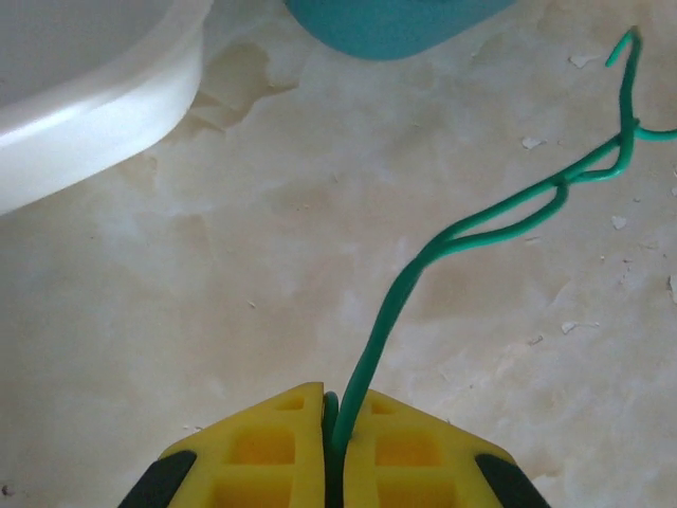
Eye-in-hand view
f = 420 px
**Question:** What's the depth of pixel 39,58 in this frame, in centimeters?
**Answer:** 14.3 cm

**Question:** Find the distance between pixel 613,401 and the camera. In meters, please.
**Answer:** 0.174 m

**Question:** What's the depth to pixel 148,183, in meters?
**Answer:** 0.148 m

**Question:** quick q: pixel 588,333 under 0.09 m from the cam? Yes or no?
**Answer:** no

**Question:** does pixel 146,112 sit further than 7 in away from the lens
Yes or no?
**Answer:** no

